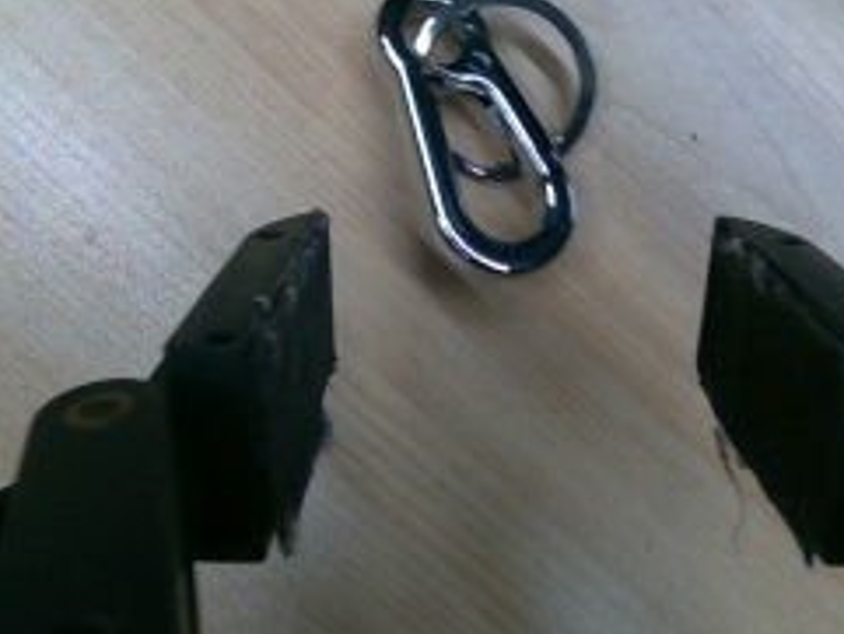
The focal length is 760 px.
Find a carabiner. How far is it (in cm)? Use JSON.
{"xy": [478, 78], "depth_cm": 11.8}
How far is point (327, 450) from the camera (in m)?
0.126
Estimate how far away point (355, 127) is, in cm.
12.4
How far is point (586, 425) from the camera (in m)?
0.127
